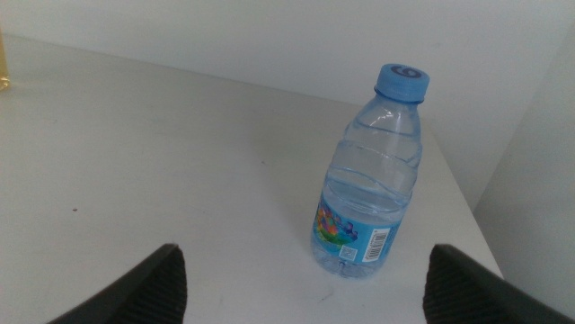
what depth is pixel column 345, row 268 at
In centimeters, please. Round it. Approximately 31 cm.
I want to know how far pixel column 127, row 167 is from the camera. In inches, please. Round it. Approximately 15 in.
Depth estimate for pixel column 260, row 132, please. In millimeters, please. Approximately 496 mm.
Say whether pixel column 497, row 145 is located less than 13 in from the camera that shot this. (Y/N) N.
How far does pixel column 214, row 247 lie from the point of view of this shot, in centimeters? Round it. Approximately 33 cm.
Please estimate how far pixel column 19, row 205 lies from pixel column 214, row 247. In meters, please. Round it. Approximately 0.16 m.
